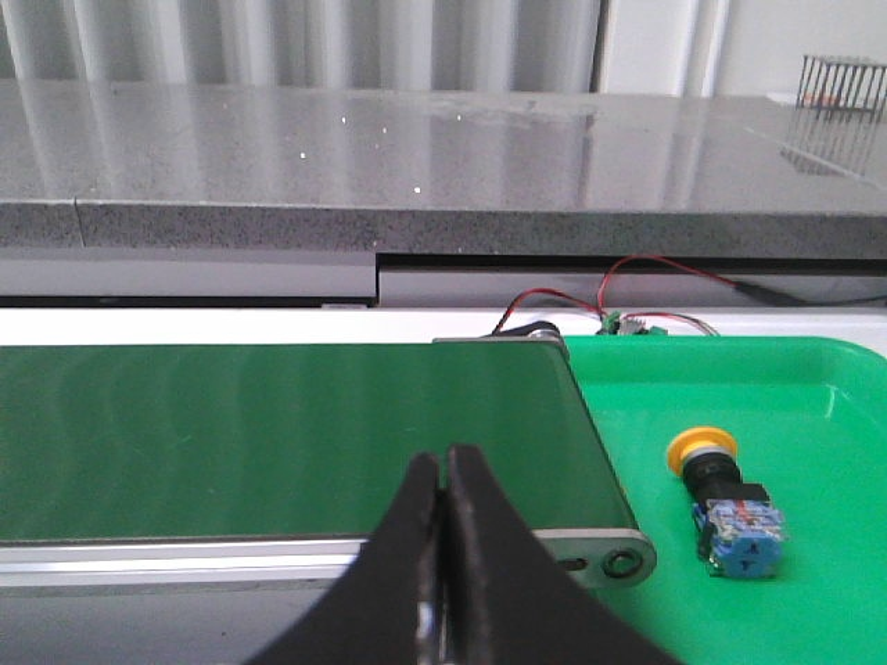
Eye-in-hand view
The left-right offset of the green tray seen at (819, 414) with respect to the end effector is 24.5 cm right.
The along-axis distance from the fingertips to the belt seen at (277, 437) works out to 17.6 cm.
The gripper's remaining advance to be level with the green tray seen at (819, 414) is 30.6 cm.
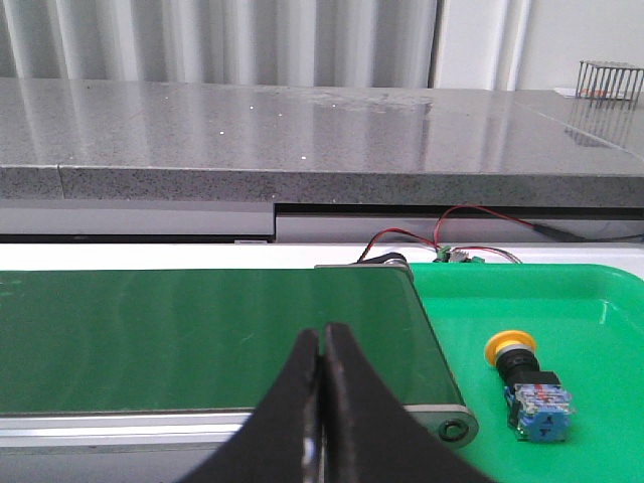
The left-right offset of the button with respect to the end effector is 13.6 cm right.
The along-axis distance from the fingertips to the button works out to 18.1 cm.
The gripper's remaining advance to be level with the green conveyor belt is 17.7 cm.
